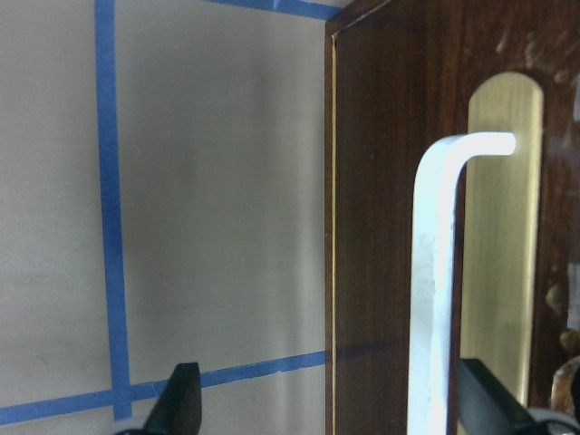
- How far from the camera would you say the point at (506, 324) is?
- 147 millimeters
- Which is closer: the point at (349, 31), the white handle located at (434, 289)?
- the white handle located at (434, 289)
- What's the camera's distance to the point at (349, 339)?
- 274 millimeters
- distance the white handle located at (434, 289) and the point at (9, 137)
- 221 millimeters
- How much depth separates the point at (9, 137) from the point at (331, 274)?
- 70 millimeters
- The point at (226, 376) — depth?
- 278 millimeters
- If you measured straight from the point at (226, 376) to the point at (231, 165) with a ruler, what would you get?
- 139 millimeters
